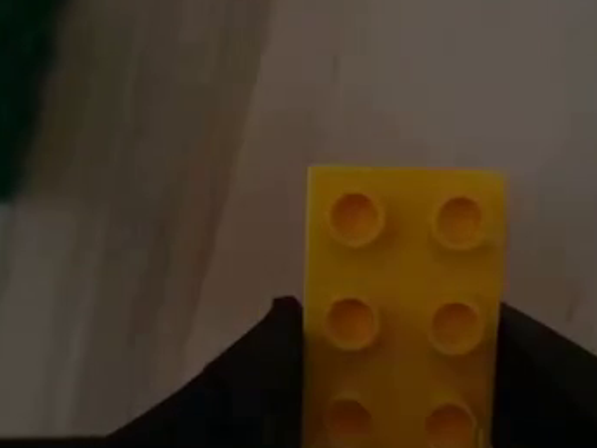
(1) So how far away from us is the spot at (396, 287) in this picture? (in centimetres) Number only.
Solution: 8.4
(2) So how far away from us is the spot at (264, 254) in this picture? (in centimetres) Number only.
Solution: 14.1
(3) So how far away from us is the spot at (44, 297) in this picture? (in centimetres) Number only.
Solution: 14.7
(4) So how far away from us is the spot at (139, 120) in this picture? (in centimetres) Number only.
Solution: 14.0
